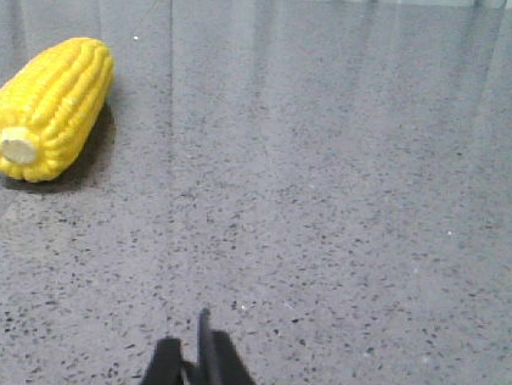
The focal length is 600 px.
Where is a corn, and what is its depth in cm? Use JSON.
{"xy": [48, 107], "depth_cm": 28.9}
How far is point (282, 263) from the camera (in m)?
0.26
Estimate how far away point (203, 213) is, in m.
0.29
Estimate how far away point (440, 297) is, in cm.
24.1
